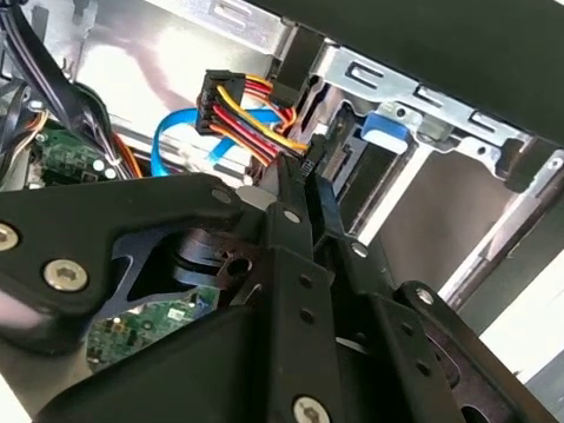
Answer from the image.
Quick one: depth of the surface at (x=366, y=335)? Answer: 10.0 cm
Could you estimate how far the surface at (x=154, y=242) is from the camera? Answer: 10.1 cm
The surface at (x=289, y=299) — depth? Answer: 8.7 cm
